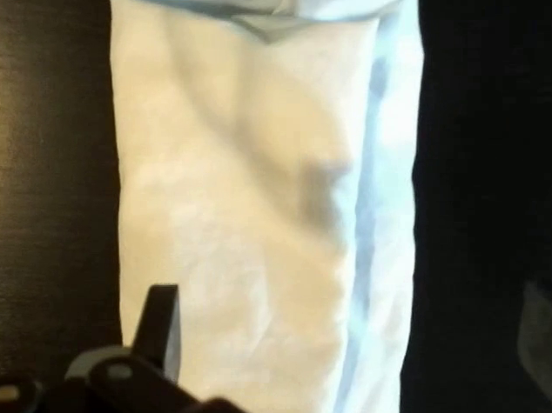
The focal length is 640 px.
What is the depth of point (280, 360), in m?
0.321
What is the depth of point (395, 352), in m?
0.325
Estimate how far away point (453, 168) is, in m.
0.320
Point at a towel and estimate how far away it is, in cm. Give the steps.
Pixel: (267, 81)
Edges: (118, 221), (413, 217)
Size in the image = √((413 − 118)² + (221 − 217)²) = 295 px
True size ≈ 14.5 cm
Distance = focal length × true size ÷ size in the image = 640 × 14.5 ÷ 295 = 31.5 cm
